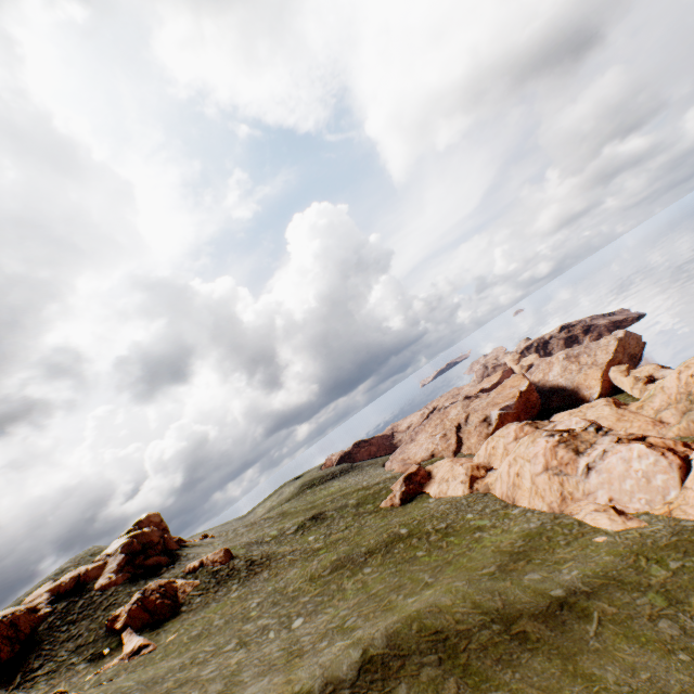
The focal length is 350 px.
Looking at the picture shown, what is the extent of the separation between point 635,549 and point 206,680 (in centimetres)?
2595

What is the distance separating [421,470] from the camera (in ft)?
196

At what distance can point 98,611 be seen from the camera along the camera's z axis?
35.9 metres

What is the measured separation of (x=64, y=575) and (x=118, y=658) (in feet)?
61.9

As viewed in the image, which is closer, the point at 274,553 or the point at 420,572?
the point at 420,572

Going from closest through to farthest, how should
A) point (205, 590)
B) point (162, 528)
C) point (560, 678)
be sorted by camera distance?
point (560, 678), point (205, 590), point (162, 528)

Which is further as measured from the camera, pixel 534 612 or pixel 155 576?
pixel 155 576

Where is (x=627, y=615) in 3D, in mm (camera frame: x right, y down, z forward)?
(12540, 12006, 15523)

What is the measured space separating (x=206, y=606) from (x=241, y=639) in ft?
37.6

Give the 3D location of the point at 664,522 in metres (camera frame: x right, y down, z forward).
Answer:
(21.37, 11.80, 23.38)

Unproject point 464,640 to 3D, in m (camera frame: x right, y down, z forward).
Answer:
(5.43, 13.54, 16.02)

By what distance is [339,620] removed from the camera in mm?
22828

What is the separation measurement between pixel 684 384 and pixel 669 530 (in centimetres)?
3204

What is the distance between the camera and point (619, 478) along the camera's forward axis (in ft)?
90.8

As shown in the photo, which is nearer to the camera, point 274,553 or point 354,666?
point 354,666

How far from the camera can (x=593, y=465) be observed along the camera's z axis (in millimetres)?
29750

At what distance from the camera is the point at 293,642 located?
2128cm

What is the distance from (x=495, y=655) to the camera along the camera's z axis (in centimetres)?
1498

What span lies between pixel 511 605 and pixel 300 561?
1057 inches

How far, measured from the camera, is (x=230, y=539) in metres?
56.6

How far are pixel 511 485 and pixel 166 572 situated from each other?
41.5m

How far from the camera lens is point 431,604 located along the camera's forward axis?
61.9ft

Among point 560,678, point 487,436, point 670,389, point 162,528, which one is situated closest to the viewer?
point 560,678
